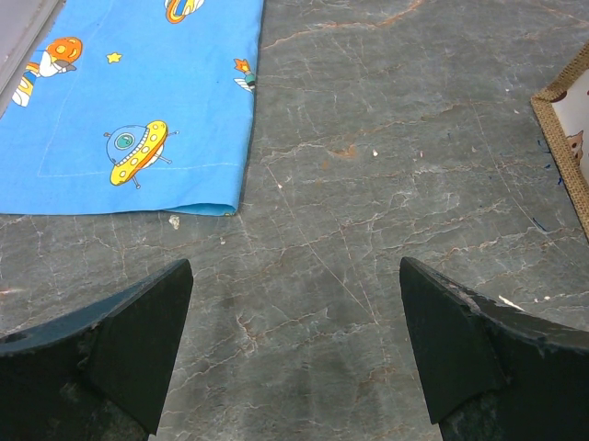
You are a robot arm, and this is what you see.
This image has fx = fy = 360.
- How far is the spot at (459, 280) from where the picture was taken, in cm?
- 20.9 cm.
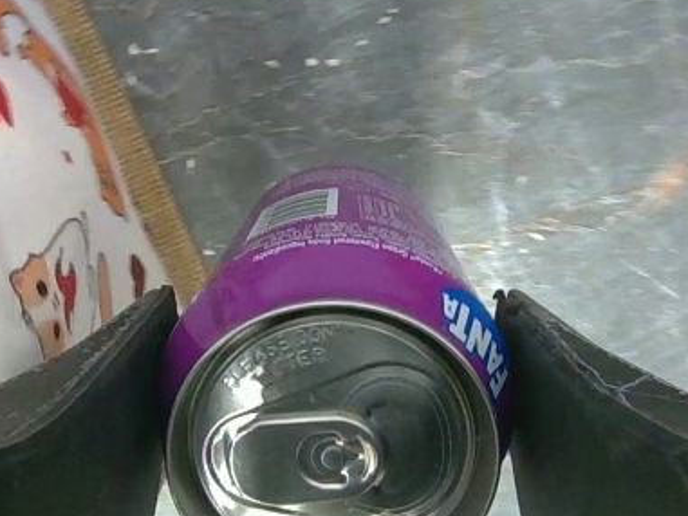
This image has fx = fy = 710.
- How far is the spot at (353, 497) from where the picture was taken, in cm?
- 11.8 cm.
